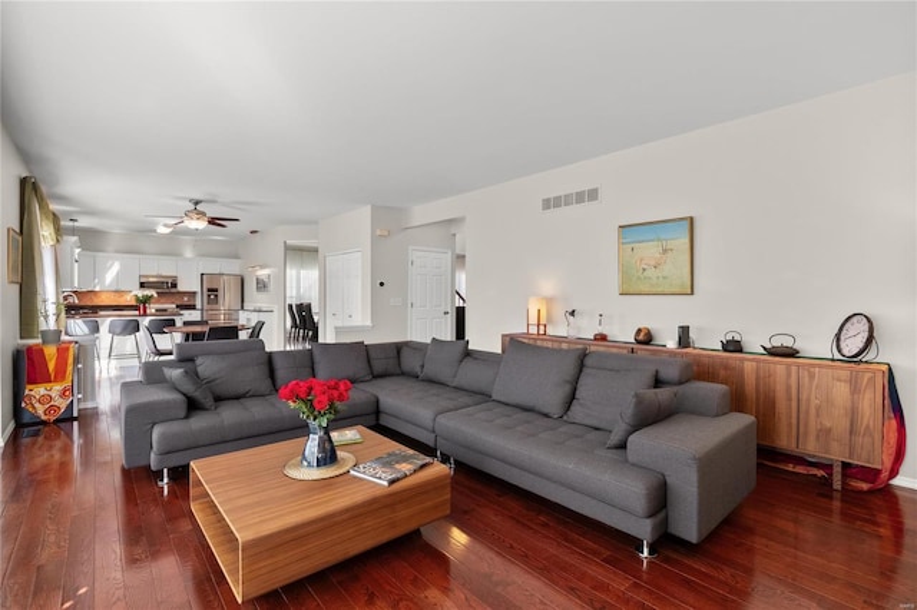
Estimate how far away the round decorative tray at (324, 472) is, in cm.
233.2
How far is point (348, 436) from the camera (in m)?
2.82
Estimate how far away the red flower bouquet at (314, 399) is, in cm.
228.1
